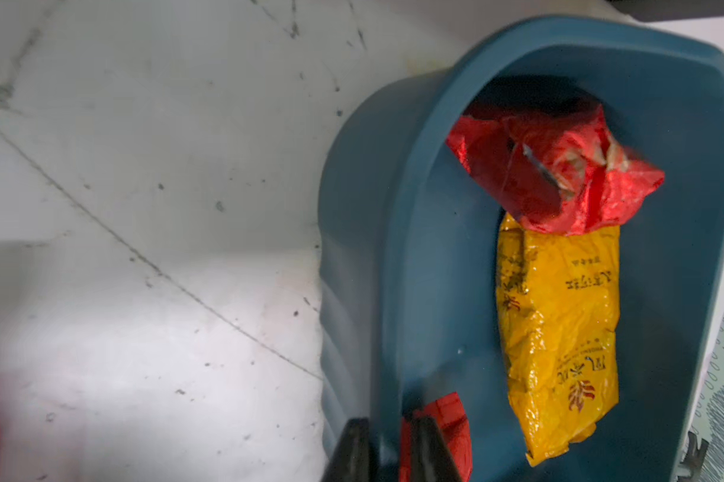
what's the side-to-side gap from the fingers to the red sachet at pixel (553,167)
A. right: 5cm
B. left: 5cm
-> A. right: 5cm
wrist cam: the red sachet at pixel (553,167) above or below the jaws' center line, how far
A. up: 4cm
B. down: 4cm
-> A. up: 4cm
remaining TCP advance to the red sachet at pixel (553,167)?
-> 5cm
